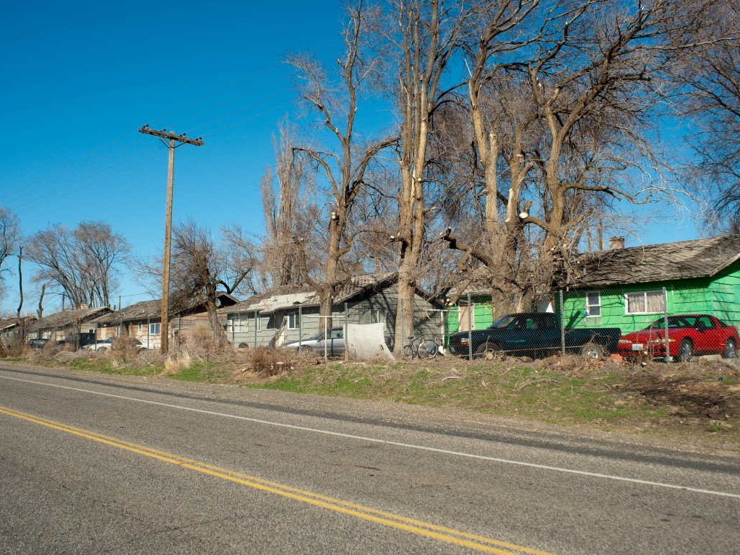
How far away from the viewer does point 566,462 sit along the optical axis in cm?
774

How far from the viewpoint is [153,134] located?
1012 inches

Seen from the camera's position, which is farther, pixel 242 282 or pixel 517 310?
pixel 242 282

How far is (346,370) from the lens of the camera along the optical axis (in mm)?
18682

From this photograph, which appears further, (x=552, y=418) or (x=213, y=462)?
(x=552, y=418)

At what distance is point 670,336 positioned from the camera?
1928cm

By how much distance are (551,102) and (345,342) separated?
1216 centimetres

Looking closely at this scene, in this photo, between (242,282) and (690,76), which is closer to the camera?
(690,76)

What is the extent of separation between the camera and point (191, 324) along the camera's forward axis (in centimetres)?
4540

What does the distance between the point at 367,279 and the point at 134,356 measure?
45.1 feet

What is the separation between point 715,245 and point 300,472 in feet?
77.5

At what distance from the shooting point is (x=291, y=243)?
30190mm

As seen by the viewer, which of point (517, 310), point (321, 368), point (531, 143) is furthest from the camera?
point (531, 143)

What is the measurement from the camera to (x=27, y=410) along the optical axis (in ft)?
40.1

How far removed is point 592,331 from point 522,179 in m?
9.22

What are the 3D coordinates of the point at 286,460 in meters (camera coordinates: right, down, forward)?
(-1.02, 2.23, 7.65)

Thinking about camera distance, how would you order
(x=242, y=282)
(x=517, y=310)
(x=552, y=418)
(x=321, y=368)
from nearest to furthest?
(x=552, y=418) → (x=321, y=368) → (x=517, y=310) → (x=242, y=282)

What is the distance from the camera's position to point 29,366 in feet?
102

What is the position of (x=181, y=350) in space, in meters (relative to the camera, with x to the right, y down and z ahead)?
(-7.56, 2.91, 25.11)

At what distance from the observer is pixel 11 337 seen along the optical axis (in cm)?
4165

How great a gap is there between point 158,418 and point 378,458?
16.8ft

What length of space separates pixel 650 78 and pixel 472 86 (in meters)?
6.31

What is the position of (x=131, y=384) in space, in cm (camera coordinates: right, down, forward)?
(-746, 334, 1966)
